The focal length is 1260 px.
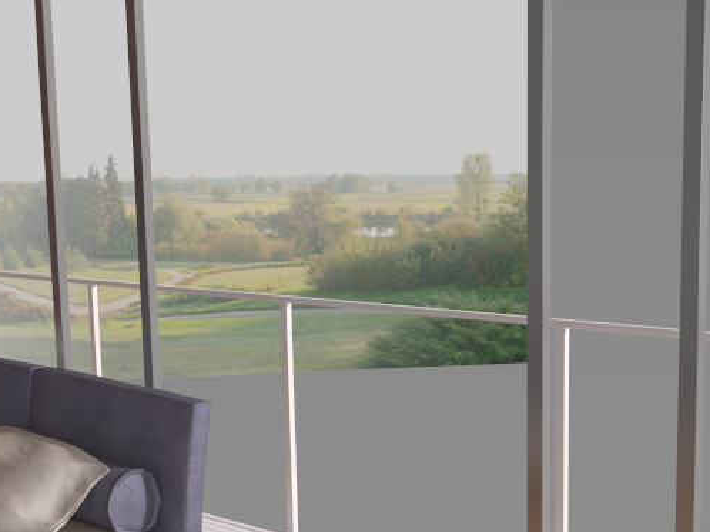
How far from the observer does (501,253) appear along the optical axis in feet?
79.7

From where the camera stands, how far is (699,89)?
2.92 meters

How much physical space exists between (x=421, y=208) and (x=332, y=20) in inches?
150

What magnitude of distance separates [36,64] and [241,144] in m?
3.87

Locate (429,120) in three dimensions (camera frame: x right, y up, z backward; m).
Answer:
(1.41, 2.71, -23.96)

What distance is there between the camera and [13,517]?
11.5 feet

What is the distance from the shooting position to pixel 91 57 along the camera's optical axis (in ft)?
76.1

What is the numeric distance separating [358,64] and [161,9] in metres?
3.67

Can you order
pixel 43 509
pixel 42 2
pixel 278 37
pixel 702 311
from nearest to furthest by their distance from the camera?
pixel 702 311
pixel 43 509
pixel 42 2
pixel 278 37

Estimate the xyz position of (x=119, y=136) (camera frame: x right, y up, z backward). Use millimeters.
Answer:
(-4271, 2331, -23358)

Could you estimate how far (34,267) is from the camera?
2337 cm

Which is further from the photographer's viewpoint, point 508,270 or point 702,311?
point 508,270

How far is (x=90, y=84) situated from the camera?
915 inches

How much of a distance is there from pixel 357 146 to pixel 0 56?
6.54 meters

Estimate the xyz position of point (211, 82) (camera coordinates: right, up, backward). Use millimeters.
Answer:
(-2598, 3323, -23468)

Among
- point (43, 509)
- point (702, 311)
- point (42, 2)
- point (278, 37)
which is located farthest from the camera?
point (278, 37)

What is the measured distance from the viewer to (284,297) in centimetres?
505

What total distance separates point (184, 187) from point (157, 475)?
20.2 metres

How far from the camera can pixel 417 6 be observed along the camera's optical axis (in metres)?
23.8

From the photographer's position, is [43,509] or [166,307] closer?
[43,509]

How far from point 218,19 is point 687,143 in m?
21.1

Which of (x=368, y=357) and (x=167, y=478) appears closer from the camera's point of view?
(x=167, y=478)

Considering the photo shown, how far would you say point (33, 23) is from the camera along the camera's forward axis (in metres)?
23.1
